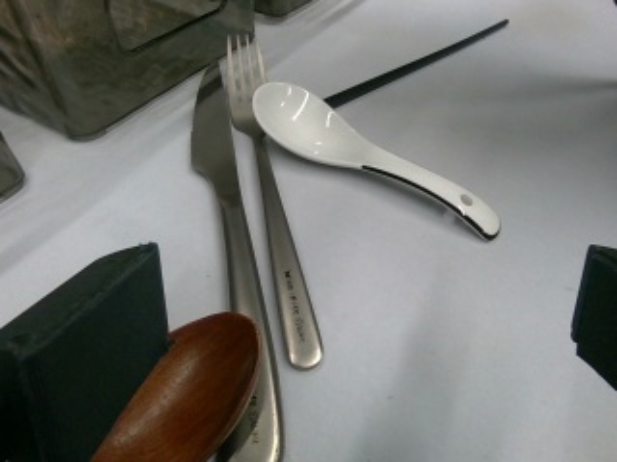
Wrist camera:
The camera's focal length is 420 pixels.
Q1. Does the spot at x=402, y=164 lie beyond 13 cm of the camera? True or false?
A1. true

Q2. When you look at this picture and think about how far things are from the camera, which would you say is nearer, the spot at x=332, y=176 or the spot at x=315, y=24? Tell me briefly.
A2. Should be the spot at x=332, y=176.

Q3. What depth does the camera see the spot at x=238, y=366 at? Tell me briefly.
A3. About 12.3 cm.

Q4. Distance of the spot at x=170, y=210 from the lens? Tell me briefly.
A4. Roughly 18.7 cm.

